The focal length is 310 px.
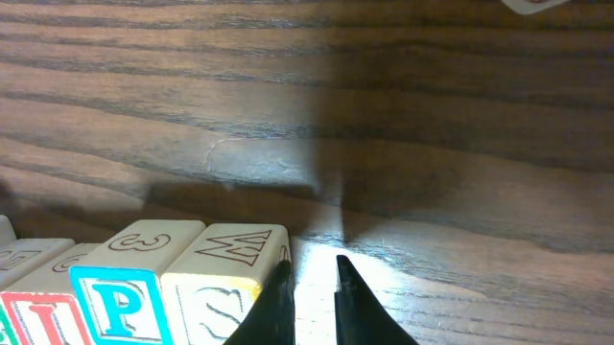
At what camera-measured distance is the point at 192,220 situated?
11.4 centimetres

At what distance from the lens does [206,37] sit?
0.094 m

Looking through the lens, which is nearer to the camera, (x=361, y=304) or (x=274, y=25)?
(x=361, y=304)

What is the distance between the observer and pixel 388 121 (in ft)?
0.300

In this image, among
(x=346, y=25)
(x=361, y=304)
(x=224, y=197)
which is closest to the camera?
(x=361, y=304)

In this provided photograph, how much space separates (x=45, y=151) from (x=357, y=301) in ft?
0.413

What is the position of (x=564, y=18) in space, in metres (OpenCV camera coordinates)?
(0.065, -0.038, 0.077)

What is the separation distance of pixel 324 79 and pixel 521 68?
52 millimetres

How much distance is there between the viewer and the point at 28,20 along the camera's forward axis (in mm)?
102

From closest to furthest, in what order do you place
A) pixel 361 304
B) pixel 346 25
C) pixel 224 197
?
pixel 361 304, pixel 346 25, pixel 224 197

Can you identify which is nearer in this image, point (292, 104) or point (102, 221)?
point (292, 104)

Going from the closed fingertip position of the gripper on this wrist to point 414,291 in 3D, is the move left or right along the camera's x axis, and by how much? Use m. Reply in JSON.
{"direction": "right", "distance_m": 0.038}

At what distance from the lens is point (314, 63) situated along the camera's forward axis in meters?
0.090

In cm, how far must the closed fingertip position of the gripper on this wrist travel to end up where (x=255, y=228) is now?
2.5

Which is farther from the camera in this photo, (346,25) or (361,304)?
(346,25)

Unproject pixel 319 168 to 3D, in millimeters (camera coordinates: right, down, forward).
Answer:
(5, -1, 100)

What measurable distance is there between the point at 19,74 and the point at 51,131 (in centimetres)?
2.2

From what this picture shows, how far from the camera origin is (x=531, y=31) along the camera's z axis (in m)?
0.079

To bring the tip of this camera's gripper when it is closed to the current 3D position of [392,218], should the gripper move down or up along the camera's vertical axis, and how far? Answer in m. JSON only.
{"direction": "up", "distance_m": 0.020}

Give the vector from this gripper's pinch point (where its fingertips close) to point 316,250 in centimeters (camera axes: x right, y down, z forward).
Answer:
(0.4, -0.7, 1.4)

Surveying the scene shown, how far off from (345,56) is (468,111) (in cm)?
3.8

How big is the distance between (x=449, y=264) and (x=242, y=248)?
2.64 inches

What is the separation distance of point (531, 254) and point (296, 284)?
0.077 metres

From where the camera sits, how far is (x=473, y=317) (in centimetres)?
10.6

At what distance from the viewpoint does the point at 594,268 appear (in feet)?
0.307

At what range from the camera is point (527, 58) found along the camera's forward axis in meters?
0.081

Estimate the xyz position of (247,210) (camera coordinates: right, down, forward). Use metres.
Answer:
(-0.020, 0.014, 0.109)
